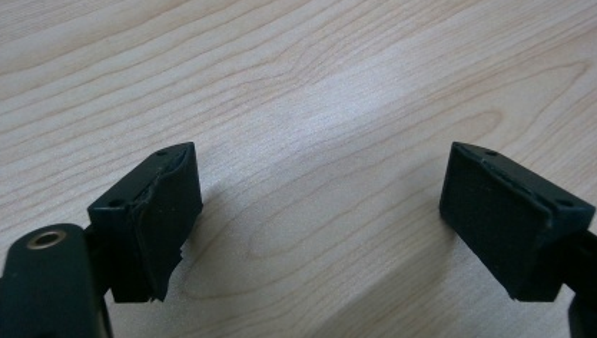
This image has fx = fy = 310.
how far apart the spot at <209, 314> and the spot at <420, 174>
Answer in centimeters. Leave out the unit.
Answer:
8.0
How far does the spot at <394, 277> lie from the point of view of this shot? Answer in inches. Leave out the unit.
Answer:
3.7
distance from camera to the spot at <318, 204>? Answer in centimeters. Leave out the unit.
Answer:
10.2
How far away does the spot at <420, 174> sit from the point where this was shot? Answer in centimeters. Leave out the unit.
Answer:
10.7
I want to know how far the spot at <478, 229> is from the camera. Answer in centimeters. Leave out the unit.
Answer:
7.4
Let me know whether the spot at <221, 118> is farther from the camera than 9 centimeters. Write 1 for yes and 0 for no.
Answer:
1
